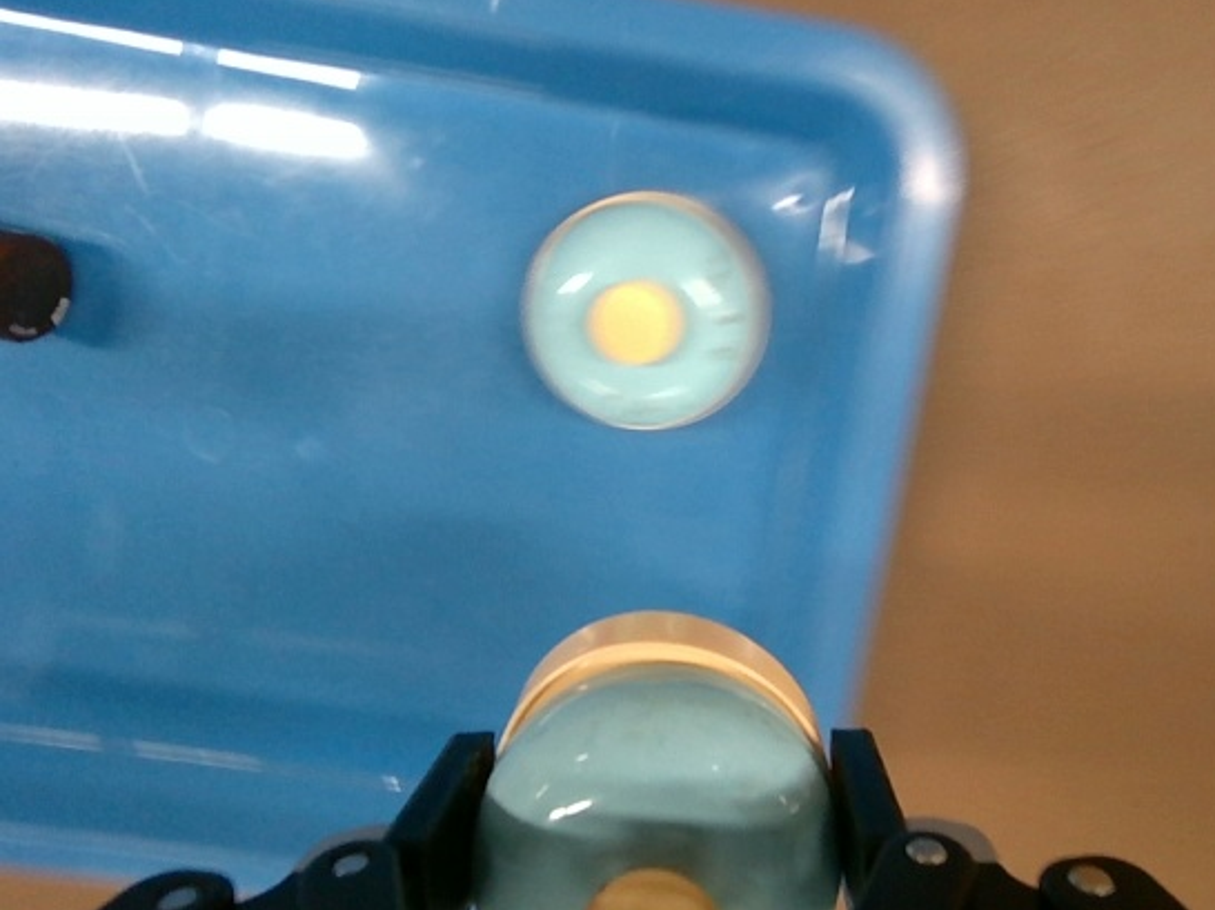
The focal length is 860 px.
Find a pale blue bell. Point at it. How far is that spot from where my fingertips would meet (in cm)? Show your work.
Where the fingertips would meet: pixel (660, 766), depth ~ 16.4 cm
Pale blue bell: pixel (657, 864), depth ~ 11.8 cm
Forward = object depth - fingertip depth = 11.8 - 16.4 = -4.6 cm
Right of the fingertips ~ 0.3 cm
Down from the fingertips ~ -0.3 cm
Straight-line distance = sqrt(forward**2 + right**2 + down**2) = sqrt((-4.6)**2 + 0.3**2 + (-0.3)**2) = 4.6 cm
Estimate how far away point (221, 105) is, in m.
0.230
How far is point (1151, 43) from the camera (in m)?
0.234
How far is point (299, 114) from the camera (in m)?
0.231
